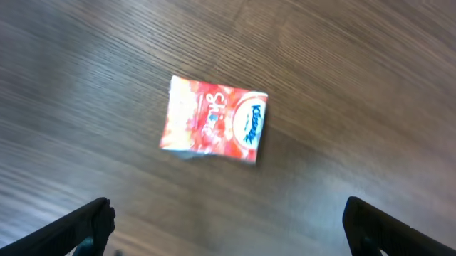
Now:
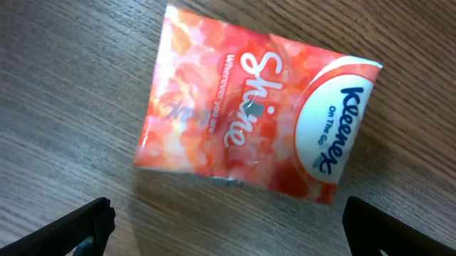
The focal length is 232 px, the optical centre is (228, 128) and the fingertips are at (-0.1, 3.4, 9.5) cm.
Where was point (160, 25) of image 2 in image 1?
[163, 81]
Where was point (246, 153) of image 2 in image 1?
[212, 137]
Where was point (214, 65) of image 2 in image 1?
[195, 100]
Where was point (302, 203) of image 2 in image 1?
[241, 162]
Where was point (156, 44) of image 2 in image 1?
[162, 91]
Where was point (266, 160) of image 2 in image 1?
[222, 140]
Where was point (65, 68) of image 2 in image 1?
[110, 106]
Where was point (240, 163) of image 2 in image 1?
[210, 143]
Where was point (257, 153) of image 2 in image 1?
[217, 137]
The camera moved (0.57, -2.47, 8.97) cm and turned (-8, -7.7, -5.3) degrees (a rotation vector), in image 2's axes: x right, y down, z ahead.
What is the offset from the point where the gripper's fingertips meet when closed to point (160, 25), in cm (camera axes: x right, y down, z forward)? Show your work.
Same point in image 1: (163, 81)
Lens distortion: small
Without the rotation = (163, 81) rotated by (8, 7.7, 5.3) degrees = (200, 43)
Parallax in x = 200 − 160 = 40 px
Pixels from centre = 200 − 228 = -28 px
Depth = (focal length × move right − pixels from centre × move ahead) / parallax = (232 × 0.57 − (-28) × 8.97) / 40 = (132.24 − (-251.16)) / 40 = 383.4 / 40 = 9.6 cm
Right of the camera = (x − centre x) × depth / focal length = (160 − 228) × 9.6 / 232 = -2.8 cm
Down from the camera = (y − centre y) × depth / focal length = (25 − 128) × 9.6 / 232 = -4.3 cm
Offset = (right, down, depth) − fingertips = (-2.8, -4.3, 9.6) − (-0.1, 3.4, 9.5) = (-2.7, -7.7, 0.1) cm
Between the fingers? no
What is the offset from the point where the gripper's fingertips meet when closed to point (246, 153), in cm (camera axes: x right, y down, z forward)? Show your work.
Same point in image 1: (212, 137)
Lens distortion: small
Without the rotation = (212, 137) rotated by (8, 7.7, 5.3) degrees = (244, 104)
Parallax in y = 104 − 153 = -49 px
Pixels from centre = 104 − 128 = -24 px
Depth = (focal length × move down − pixels from centre × move ahead) / parallax = (232 × (-2.47) − (-24) × 8.97) / (-49) = (-573.04 − (-215.28)) / (-49) = -357.76 / (-49) = 7.3 cm
Right of the camera = (x − centre x) × depth / focal length = (246 − 228) × 7.3 / 232 = 0.6 cm
Down from the camera = (y − centre y) × depth / focal length = (153 − 128) × 7.3 / 232 = 0.8 cm
Offset = (right, down, depth) − fingertips = (0.6, 0.8, 7.3) − (-0.1, 3.4, 9.5) = (0.7, -2.6, -2.2) cm
Between the fingers? no
